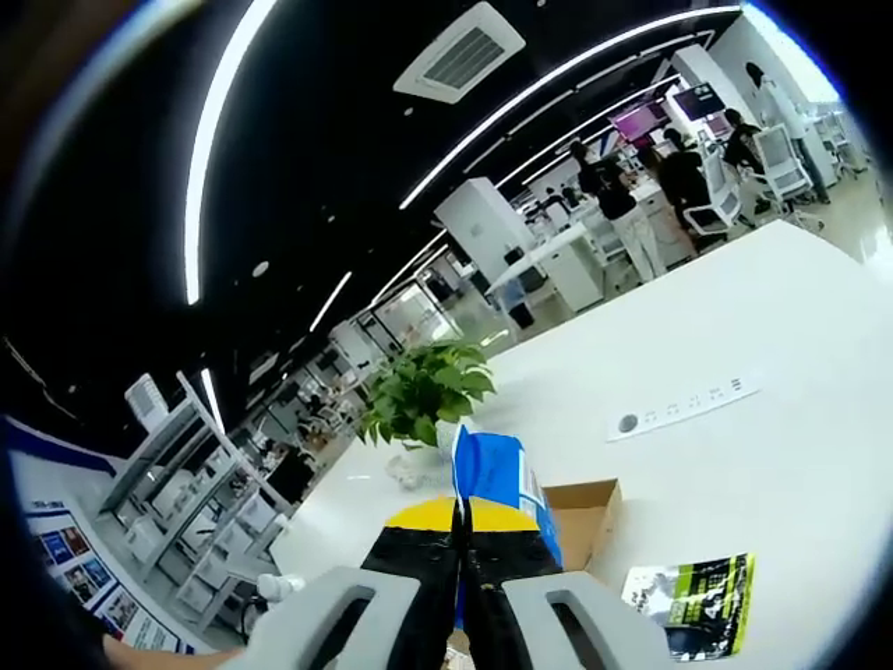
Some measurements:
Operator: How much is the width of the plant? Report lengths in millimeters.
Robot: Around 193 millimetres across.
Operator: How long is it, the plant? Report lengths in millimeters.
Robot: Estimated 327 millimetres.
